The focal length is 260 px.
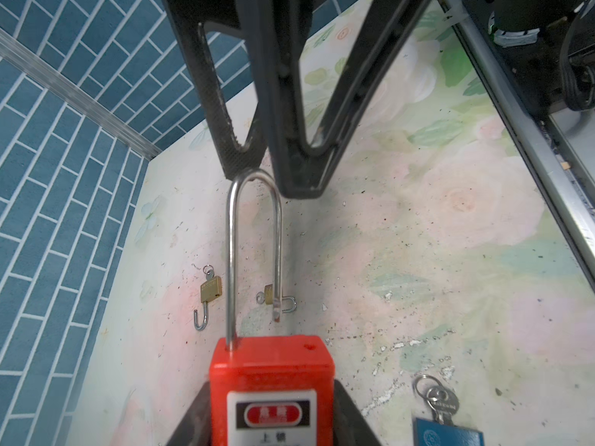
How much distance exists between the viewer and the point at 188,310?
0.37 m

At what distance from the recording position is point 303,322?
270 mm

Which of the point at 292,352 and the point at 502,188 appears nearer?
the point at 292,352

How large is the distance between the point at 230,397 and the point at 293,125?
0.08 meters

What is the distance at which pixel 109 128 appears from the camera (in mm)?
671

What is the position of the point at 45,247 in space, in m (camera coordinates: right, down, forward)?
(-0.525, 0.046, 0.479)

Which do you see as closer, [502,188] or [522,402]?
[522,402]

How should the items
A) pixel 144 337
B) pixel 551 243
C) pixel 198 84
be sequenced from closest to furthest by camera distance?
1. pixel 198 84
2. pixel 551 243
3. pixel 144 337

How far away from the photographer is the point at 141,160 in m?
0.74

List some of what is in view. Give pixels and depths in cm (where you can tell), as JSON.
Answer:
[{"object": "key", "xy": [438, 398], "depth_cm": 19.0}, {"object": "long steel shackle", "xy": [231, 250]}, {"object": "red padlock", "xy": [271, 389], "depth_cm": 7.4}]

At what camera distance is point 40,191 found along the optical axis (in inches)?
19.73

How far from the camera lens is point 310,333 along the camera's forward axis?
0.858ft

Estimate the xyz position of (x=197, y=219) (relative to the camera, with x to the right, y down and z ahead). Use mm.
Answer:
(-190, -5, 465)

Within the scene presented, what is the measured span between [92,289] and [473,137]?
0.72 m

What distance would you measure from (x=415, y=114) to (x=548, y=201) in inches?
5.84

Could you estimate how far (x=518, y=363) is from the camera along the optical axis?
0.596 feet

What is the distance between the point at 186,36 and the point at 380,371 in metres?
0.24

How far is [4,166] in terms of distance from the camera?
46.2cm
